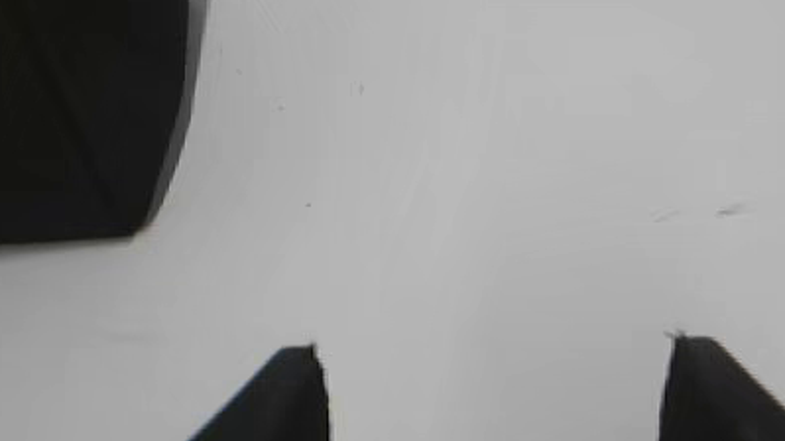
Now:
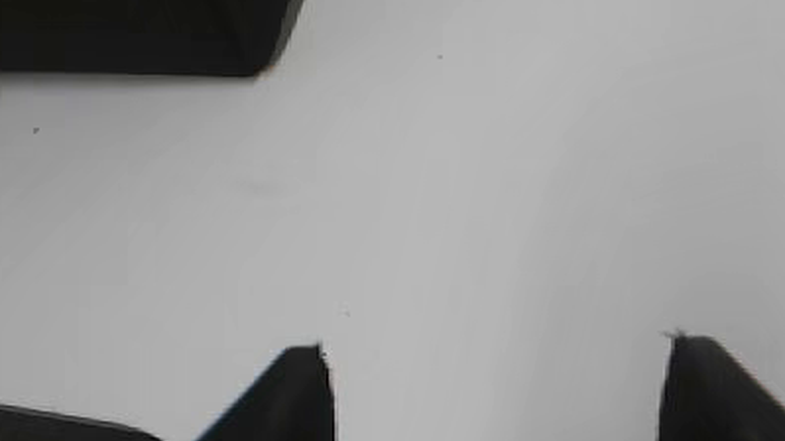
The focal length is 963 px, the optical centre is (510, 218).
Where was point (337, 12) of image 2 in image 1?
[208, 174]
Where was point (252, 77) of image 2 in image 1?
[127, 237]
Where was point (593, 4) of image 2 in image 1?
[443, 150]
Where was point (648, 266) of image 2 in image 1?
[511, 373]
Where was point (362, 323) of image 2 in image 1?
out of view
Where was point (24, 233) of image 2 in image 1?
out of view
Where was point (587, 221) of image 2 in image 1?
[452, 338]
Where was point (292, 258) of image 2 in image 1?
[169, 401]
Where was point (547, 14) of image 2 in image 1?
[403, 161]
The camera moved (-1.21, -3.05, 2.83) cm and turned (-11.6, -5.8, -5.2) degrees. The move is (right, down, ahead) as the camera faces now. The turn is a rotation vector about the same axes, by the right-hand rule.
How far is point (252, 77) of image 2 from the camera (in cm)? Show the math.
Match in image 1: (127, 237)
Lens distortion: small
Corrected for the turn = (127, 237) rotated by (11.6, 5.8, 5.2) degrees = (238, 13)
Parallax in y = 13 − 77 = -64 px
Pixels from centre = 13 − 218 = -205 px
Depth = (focal length × move down − pixels from centre × move ahead) ÷ parallax = (963 × (-3.05) − (-205) × 2.83) ÷ (-64) = (-2937.15 − (-580.15)) ÷ (-64) = -2357 ÷ (-64) = 36.8 cm
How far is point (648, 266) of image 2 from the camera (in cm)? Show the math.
Match in image 1: (511, 373)
Lens distortion: small
Corrected for the turn = (511, 373) rotated by (11.6, 5.8, 5.2) degrees = (603, 181)
Parallax in y = 181 − 266 = -85 px
Pixels from centre = 181 − 218 = -37 px
Depth = (focal length × move down − pixels from centre × move ahead) ÷ parallax = (963 × (-3.05) − (-37) × 2.83) ÷ (-85) = (-2937.15 − (-104.71)) ÷ (-85) = -2832.44 ÷ (-85) = 33.3 cm
